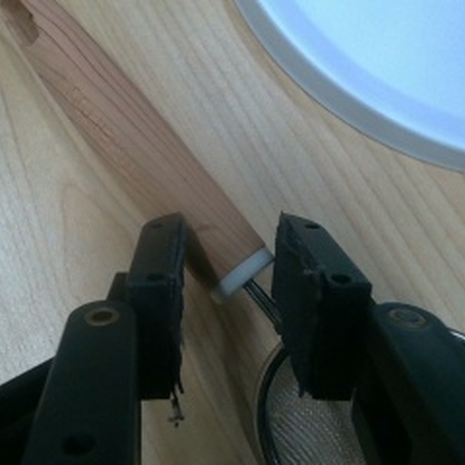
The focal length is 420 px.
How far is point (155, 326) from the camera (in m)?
0.075
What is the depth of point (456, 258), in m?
0.138
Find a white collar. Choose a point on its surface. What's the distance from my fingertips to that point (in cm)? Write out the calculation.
Where the fingertips would meet: pixel (220, 256), depth ≈ 11.2 cm
White collar: pixel (243, 270), depth ≈ 9.7 cm
Ahead = object depth - fingertip depth = 9.7 - 11.2 = -1.5 cm
Right of the fingertips ≈ 0.4 cm
Down from the fingertips ≈ 0.2 cm
Distance = √(ahead² + right² + down²) = √((-1.5)² + 0.4² + 0.2²) = 1.6 cm
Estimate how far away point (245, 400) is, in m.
0.124
